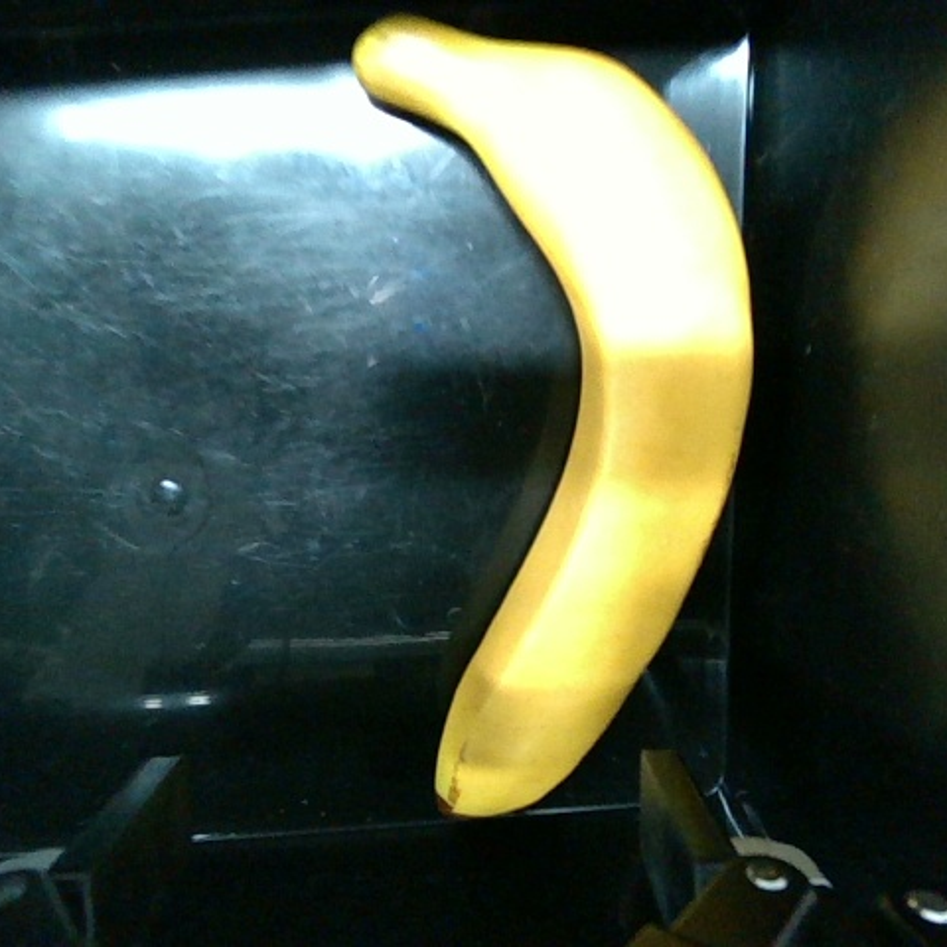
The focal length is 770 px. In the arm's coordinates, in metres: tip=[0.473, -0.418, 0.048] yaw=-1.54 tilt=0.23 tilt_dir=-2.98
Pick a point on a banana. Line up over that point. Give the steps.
Banana: pixel (620, 437)
Going straight down, the gripper lands at: (424, 641)
Offset right in the image ≈ 0.046 m
Offset up in the image ≈ 0.067 m
Image right, in the arm's axes = (cos(yaw), sin(yaw)) = (cos(-1.54), sin(-1.54)) = (0.031, -1.000)
Image up, in the arm's axes = (-sin(yaw), cos(yaw)) = (1.000, 0.031)
Move = offset right · image right + offset up · image up = 0.046 · (0.031, -1.000) + 0.067 · (1.000, 0.031) = (0.068, -0.044) m
New position = tip + move = (0.473, -0.418) + (0.068, -0.044) = (0.541, -0.462) m
Distance to move = √(0.068² + (-0.044)²) = 0.081 m
Lined up before moving (within 0.02 m)? 0.081 ≥ 0.02, so no
